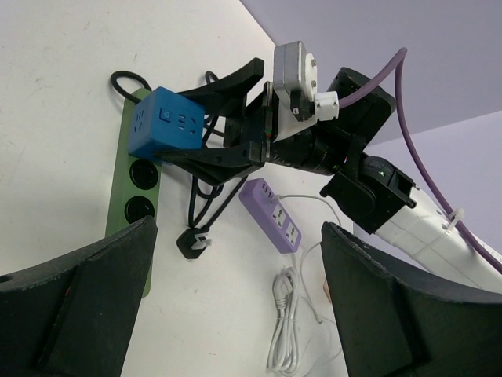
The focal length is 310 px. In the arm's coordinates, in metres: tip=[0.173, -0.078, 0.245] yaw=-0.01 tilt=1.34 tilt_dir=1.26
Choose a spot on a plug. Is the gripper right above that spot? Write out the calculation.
Plug: pixel (192, 243)
Where the gripper would land: (47, 255)
Error right in the picture ≈ 0.162 m
Error up in the picture ≈ 0.031 m
Picture right, in the arm's axes = (cos(yaw), sin(yaw)) = (cos(-0.01), sin(-0.01)) = (1.000, -0.010)
Picture up, in the arm's axes = (-sin(yaw), cos(yaw)) = (0.010, 1.000)
Move = error right · picture right + error up · picture up = 0.162 · (1.000, -0.010) + 0.031 · (0.010, 1.000) = (0.162, 0.029) m
New position = tip + move = (0.173, -0.078) + (0.162, 0.029) = (0.335, -0.049) m
Length of the move = √(0.162² + 0.029²) = 0.165 m
Lined up (within 0.02 m)? 0.165 ≥ 0.02, so no
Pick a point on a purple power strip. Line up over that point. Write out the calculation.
Purple power strip: pixel (267, 211)
Where the gripper would land: (47, 255)
Error right in the picture ≈ 0.312 m
Error up in the picture ≈ 0.102 m
Picture right, in the arm's axes = (cos(yaw), sin(yaw)) = (cos(-0.01), sin(-0.01)) = (1.000, -0.010)
Picture up, in the arm's axes = (-sin(yaw), cos(yaw)) = (0.010, 1.000)
Move = error right · picture right + error up · picture up = 0.312 · (1.000, -0.010) + 0.102 · (0.010, 1.000) = (0.313, 0.099) m
New position = tip + move = (0.173, -0.078) + (0.313, 0.099) = (0.486, 0.021) m
Length of the move = √(0.313² + 0.099²) = 0.328 m
Lined up to begin with (within 0.02 m)? 0.328 ≥ 0.02, so no
